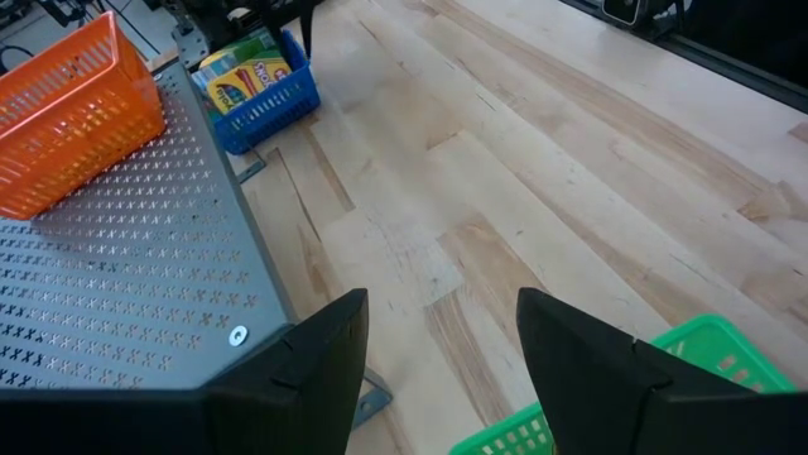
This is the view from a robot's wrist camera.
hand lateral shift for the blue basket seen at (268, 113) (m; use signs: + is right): -0.17
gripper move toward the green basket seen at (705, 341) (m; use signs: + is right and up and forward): (+0.14, -0.07, +0.08)
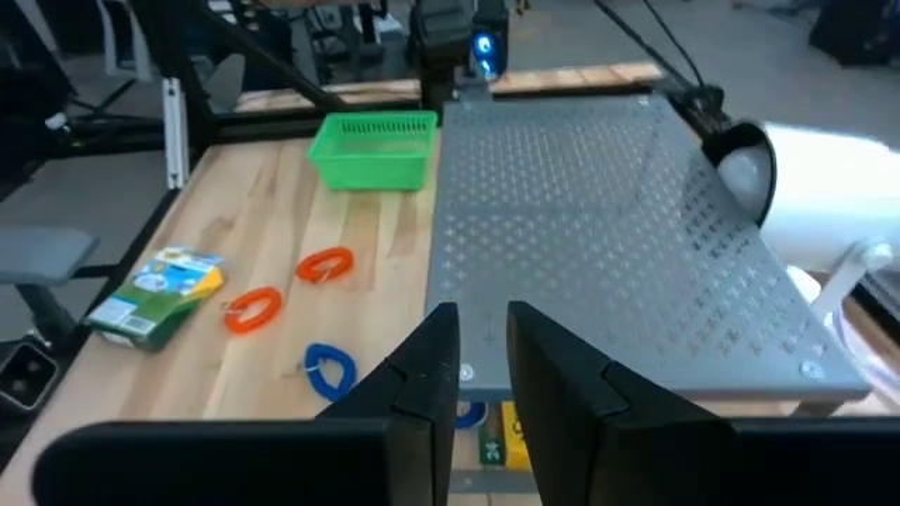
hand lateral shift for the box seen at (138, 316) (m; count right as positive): -0.29
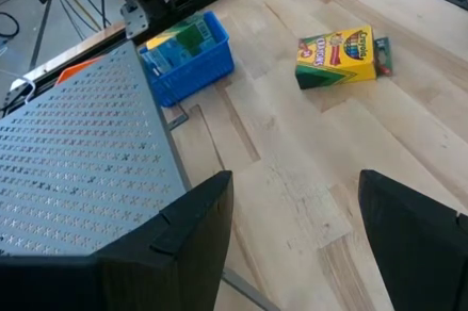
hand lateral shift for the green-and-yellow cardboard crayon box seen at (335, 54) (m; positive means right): +0.07
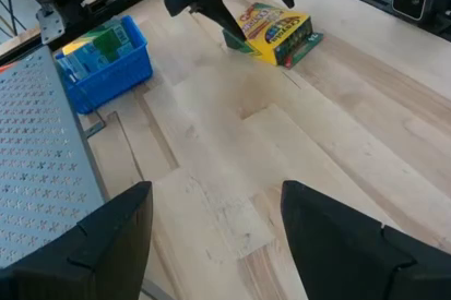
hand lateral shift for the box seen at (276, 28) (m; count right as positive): +0.10
